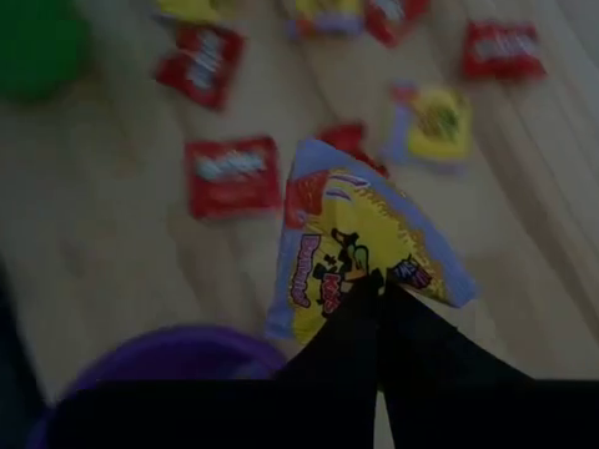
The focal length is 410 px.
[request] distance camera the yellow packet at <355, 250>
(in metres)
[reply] 0.116 m.
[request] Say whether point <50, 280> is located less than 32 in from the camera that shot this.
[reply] yes
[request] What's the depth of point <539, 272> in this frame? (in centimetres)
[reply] About 34.8 cm from the camera.
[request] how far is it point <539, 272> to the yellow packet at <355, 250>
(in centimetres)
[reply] approx 31.0 cm
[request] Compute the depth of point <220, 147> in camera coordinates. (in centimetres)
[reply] I'd estimate 37.6 cm.
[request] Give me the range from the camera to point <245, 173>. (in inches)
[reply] Estimated at 14.6 in.
